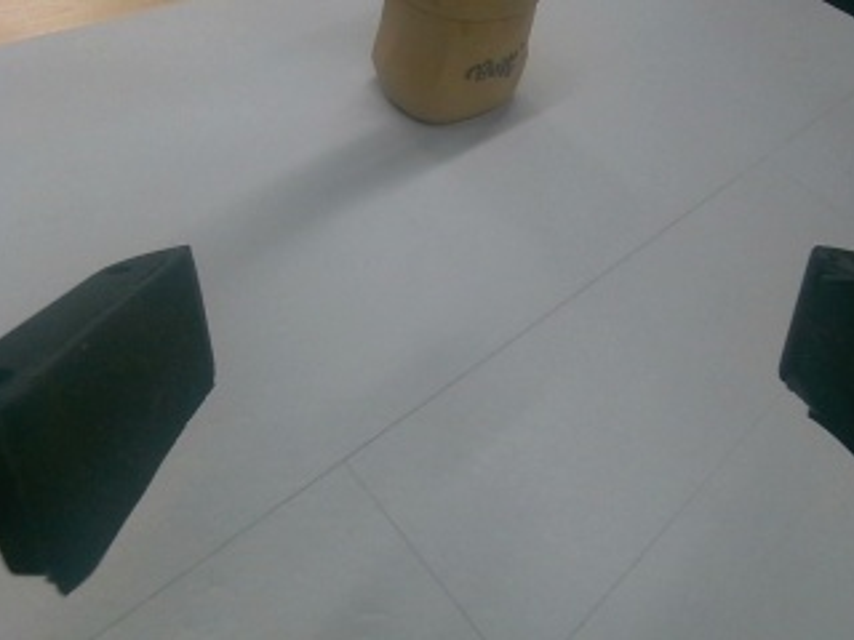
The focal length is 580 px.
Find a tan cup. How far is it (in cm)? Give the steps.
Pixel: (449, 49)
Edge pixels: (374, 61), (524, 61)
Size in the image = 524 - 374 = 150 px
True size ≈ 8.0 cm
Depth = focal length × true size / size in the image = 580 × 8.0 / 150 = 30.9 cm
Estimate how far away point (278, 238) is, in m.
0.259
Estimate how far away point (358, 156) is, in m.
0.297
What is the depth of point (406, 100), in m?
0.308
